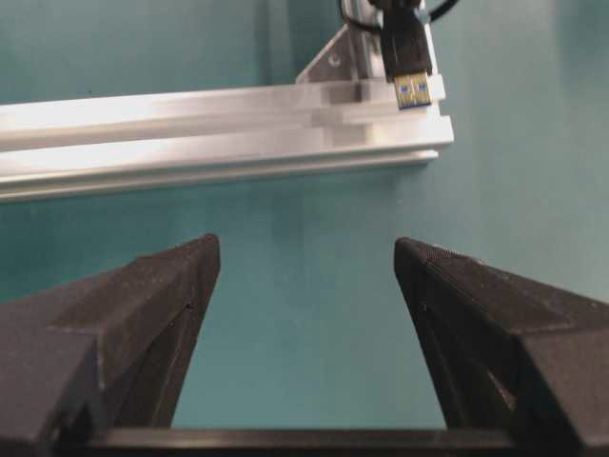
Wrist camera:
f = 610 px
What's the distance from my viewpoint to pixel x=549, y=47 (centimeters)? 29.3 centimeters from the camera.
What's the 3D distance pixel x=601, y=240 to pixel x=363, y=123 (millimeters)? That's roughly 127 millimeters.
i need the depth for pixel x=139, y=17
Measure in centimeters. It's about 27.0 centimeters away.
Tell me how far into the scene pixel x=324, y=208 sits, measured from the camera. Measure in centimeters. 26.2 centimeters from the camera.
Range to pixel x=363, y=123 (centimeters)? Roughly 24.2 centimeters from the viewpoint.
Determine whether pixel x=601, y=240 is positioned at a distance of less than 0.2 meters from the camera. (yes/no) no
